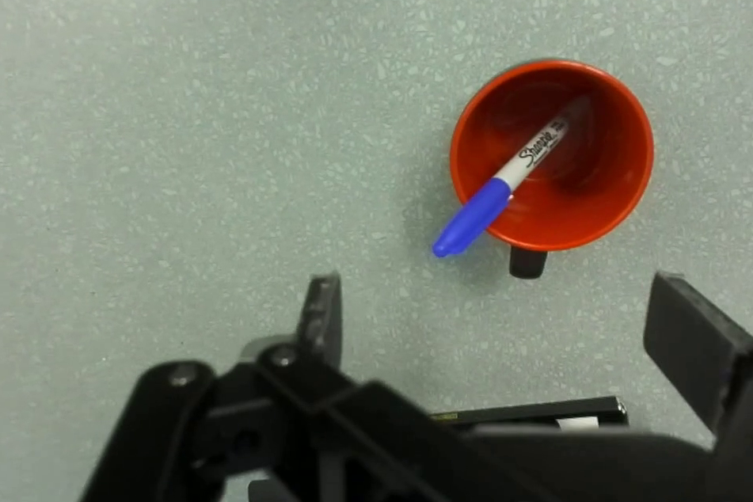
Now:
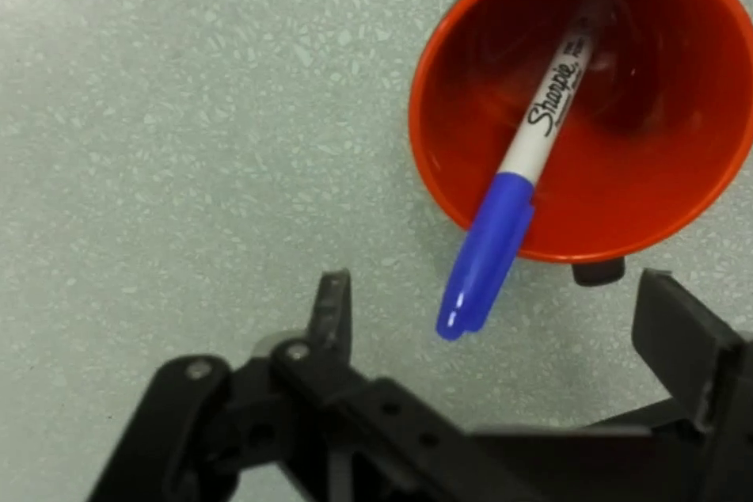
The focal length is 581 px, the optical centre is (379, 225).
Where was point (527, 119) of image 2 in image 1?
[518, 155]
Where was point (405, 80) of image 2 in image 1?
[440, 112]
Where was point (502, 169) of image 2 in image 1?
[496, 176]
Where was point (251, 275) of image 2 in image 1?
[271, 212]
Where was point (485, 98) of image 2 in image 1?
[490, 141]
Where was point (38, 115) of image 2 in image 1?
[169, 38]
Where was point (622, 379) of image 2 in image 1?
[508, 379]
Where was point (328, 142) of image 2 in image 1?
[372, 134]
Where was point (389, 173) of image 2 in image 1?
[404, 171]
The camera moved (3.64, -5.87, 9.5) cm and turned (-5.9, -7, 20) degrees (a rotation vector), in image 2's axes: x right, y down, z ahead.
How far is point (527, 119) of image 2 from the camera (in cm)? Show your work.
Same point in image 1: (518, 155)
Lens distortion: small
Corrected for the turn = (518, 155) rotated by (5.9, 7, -20) degrees = (553, 32)
Parallax in y = 32 − 119 = -87 px
Pixels from centre = 32 − 225 = -193 px
Depth = (focal length × move down − pixels from centre × move ahead) / parallax = (581 × (-5.87) − (-193) × 9.5) / (-87) = (-3410.47 − (-1833.5)) / (-87) = -1576.97 / (-87) = 18.1 cm
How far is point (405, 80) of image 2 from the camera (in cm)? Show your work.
Same point in image 1: (440, 112)
Lens distortion: small
Corrected for the turn = (440, 112) rotated by (5.9, 7, -20) degrees = (459, 20)
Parallax in y = 20 − 80 = -60 px
Pixels from centre = 20 − 225 = -205 px
Depth = (focal length × move down − pixels from centre × move ahead) / parallax = (581 × (-5.87) − (-205) × 9.5) / (-60) = (-3410.47 − (-1947.5)) / (-60) = -1462.97 / (-60) = 24.4 cm
